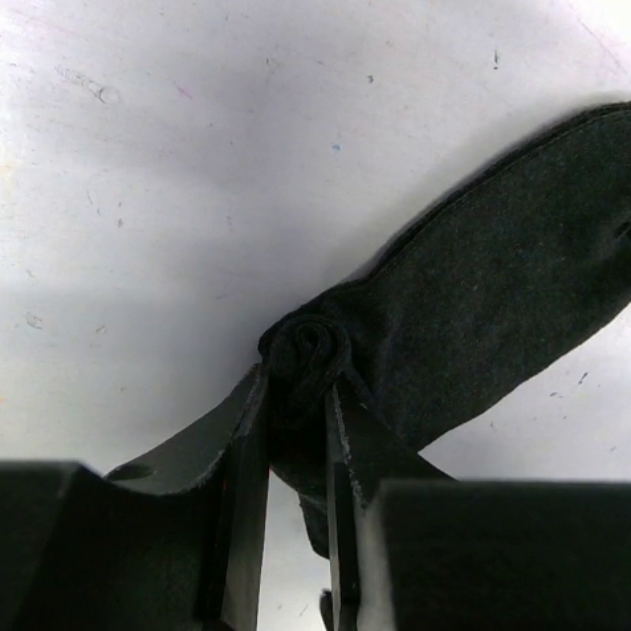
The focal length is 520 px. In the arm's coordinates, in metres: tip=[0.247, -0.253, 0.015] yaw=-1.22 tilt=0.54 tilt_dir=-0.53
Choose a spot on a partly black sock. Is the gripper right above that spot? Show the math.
Partly black sock: at (533, 253)
Going straight down, the gripper lands at: (300, 377)
Error right in the picture ~ 0.078 m
Error up in the picture ~ 0.025 m
Picture right, in the arm's axes = (cos(yaw), sin(yaw)) = (cos(-1.22), sin(-1.22)) = (0.344, -0.939)
Picture up, in the arm's axes = (-sin(yaw), cos(yaw)) = (0.939, 0.344)
Move = error right * picture right + error up * picture up = 0.078 * (0.344, -0.939) + 0.025 * (0.939, 0.344) = (0.050, -0.065) m
Target = tip + move = (0.247, -0.253) + (0.050, -0.065) = (0.297, -0.318) m
Distance to move = sqrt(0.050**2 + (-0.065)**2) = 0.082 m
Lined up (within 0.02 m)? 0.082 >= 0.02, so no
